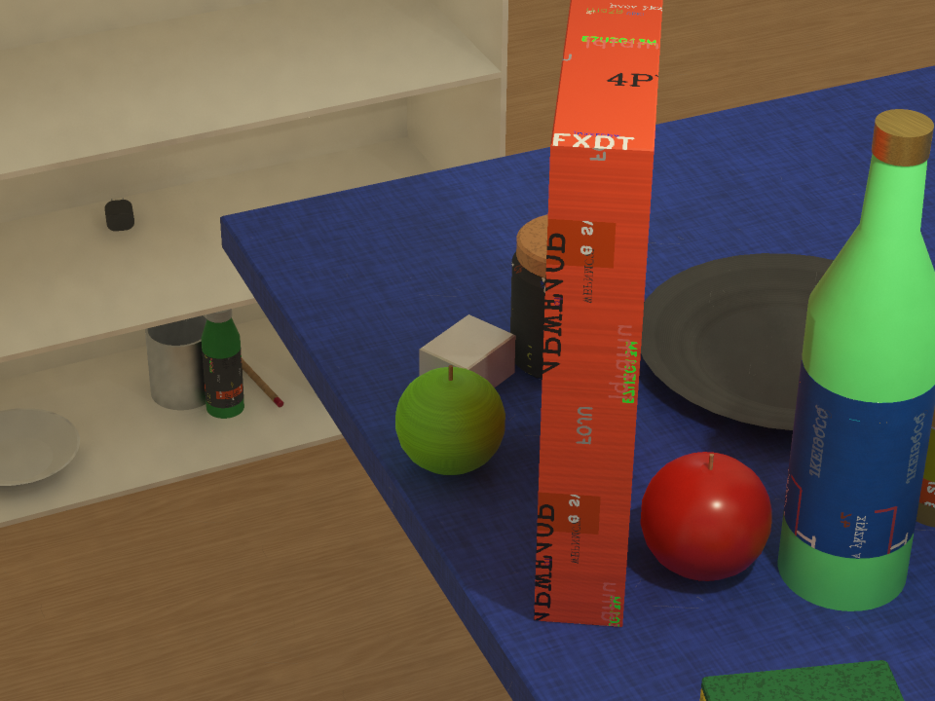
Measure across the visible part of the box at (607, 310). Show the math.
Real span ≈ 5.0 cm
Opposite edges: (545, 307), (642, 313)
Apparent span = √((642 - 545)² + (313 - 307)²) = 97 px
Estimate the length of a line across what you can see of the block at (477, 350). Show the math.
Real span ≈ 5.8 cm
Opposite edges: (430, 342), (514, 357)
Apparent span = √((514 - 430)² + (357 - 342)²) = 85 px
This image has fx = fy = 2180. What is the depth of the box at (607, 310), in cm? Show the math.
Depth = focal length · real span / apparent span = 2180 · 5.0 / 97 = 112.4 cm
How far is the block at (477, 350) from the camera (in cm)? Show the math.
Depth = focal length · real span / apparent span = 2180 · 5.8 / 85 = 148.8 cm
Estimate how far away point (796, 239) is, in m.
1.60
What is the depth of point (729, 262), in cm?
153.6
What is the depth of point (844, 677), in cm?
116.7
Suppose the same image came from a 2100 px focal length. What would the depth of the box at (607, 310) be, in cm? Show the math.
Depth = focal length · real span / apparent span = 2100 · 5.0 / 97 = 108.2 cm
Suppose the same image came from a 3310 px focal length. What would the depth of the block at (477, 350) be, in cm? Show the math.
Depth = focal length · real span / apparent span = 3310 · 5.8 / 85 = 225.9 cm
